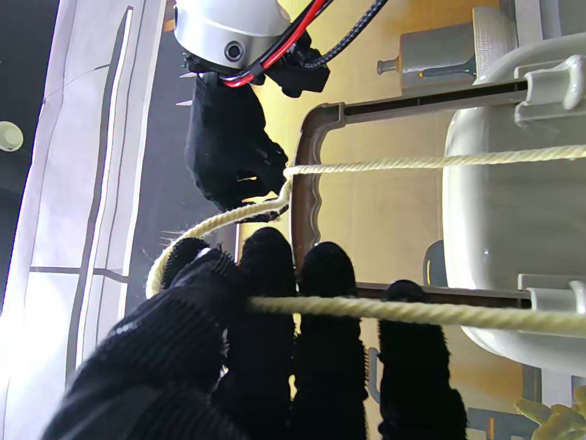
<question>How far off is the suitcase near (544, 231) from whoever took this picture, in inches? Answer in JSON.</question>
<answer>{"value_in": 6.9}</answer>
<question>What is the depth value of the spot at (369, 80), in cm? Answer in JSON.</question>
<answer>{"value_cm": 49.5}</answer>
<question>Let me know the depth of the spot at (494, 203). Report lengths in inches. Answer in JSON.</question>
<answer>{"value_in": 7.3}</answer>
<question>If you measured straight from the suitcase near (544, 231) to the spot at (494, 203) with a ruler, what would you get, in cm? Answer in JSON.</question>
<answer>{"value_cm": 2.5}</answer>
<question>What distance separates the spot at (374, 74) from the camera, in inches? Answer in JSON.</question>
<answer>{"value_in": 19.5}</answer>
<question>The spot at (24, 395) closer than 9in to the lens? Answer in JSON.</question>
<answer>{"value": false}</answer>
